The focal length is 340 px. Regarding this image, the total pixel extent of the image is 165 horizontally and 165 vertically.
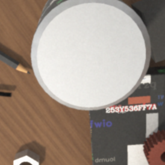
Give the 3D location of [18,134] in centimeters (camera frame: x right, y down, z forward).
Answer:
(-6.7, 5.4, 34.7)

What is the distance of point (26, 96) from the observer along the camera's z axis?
332mm

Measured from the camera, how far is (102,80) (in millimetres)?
212

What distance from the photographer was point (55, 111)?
34.0 cm

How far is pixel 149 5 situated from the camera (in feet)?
0.899

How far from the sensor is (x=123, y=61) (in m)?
0.209

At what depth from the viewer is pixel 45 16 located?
0.656 ft

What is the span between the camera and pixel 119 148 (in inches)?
13.15

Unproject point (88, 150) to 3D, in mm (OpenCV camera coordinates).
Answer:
(7, 72, 358)

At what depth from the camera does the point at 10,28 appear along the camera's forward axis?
0.307 meters
